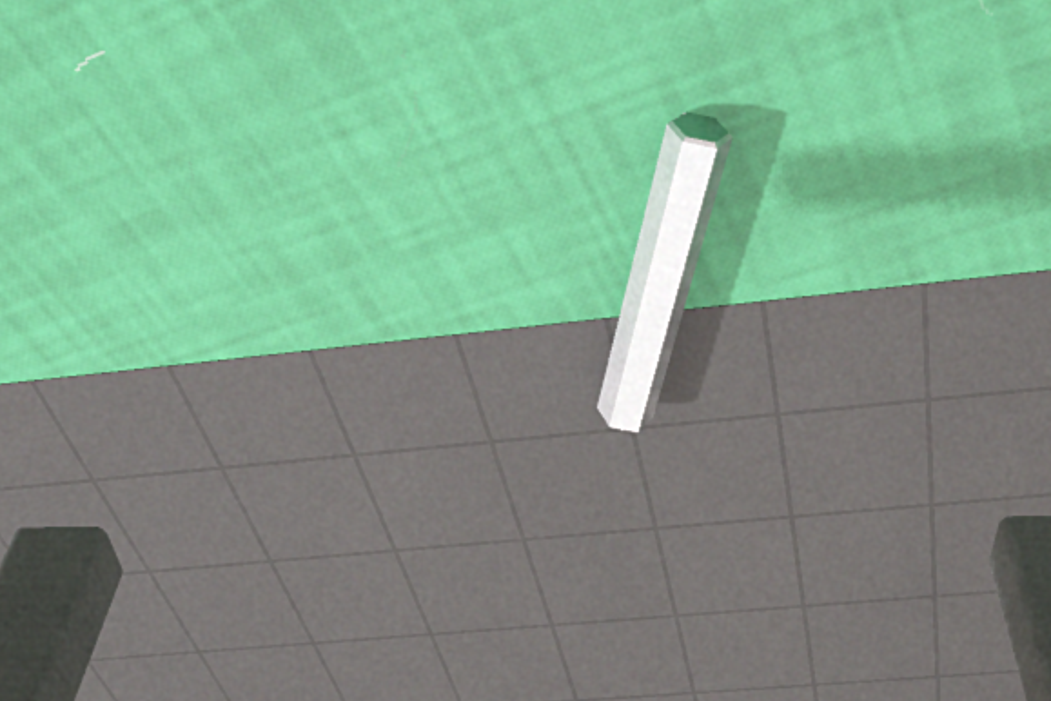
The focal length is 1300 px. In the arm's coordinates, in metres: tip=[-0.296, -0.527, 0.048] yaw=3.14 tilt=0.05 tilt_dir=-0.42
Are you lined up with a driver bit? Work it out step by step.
Driver bit: pixel (663, 267)
Spot straight below the gripper: (598, 208)
Gap right in the image: about 0.010 m
Gap up in the image: about -0.005 m
Image right, in the arm's axes = (cos(yaw), sin(yaw)) = (cos(3.14), sin(3.14)) = (-1.000, 0.002)
Image up, in the arm's axes = (-sin(yaw), cos(yaw)) = (-0.002, -1.000)
Move = gap right * image right + gap up * image up = 0.010 * (-1.000, 0.002) + (-0.005) * (-0.002, -1.000) = (-0.010, 0.005) m
Goal = tip + move = (-0.296, -0.527) + (-0.010, 0.005) = (-0.306, -0.522) m
Length of the move = sqrt((-0.010)^2 + 0.005^2) = 0.011 m
Lined up (within 0.02 m)? 0.011 < 0.02, so yes
